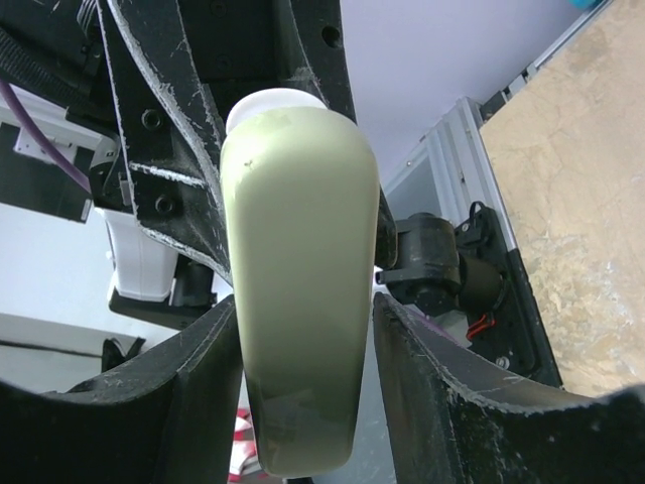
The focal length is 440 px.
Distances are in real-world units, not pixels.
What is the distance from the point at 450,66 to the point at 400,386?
1.907ft

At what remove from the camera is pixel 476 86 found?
620 mm

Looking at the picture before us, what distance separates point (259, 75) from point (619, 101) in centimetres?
40.9

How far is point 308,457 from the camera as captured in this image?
11.5 cm

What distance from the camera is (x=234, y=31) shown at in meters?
0.16

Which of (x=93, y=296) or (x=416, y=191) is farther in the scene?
(x=93, y=296)

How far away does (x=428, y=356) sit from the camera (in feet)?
0.29

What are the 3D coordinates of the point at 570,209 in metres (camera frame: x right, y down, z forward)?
(0.246, -0.032, 0.437)

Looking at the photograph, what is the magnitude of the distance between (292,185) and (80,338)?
2.76 m

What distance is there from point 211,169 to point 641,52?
1.558 ft

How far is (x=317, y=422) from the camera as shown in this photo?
108mm

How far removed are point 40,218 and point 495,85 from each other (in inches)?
102.01

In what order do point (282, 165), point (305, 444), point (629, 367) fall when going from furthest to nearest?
point (629, 367), point (305, 444), point (282, 165)

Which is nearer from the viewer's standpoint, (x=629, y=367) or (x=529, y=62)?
(x=629, y=367)

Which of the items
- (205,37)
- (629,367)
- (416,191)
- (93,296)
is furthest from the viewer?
(93,296)

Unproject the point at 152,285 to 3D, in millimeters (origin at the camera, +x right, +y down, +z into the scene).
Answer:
(-169, 43, 429)

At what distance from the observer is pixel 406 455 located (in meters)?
0.10

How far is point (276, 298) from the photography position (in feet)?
0.28

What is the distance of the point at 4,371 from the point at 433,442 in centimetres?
300.2

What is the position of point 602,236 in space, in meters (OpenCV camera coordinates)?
(0.255, -0.005, 0.402)

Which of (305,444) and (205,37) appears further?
(205,37)

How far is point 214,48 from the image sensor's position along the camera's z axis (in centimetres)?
15.7

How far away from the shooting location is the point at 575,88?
0.47 metres
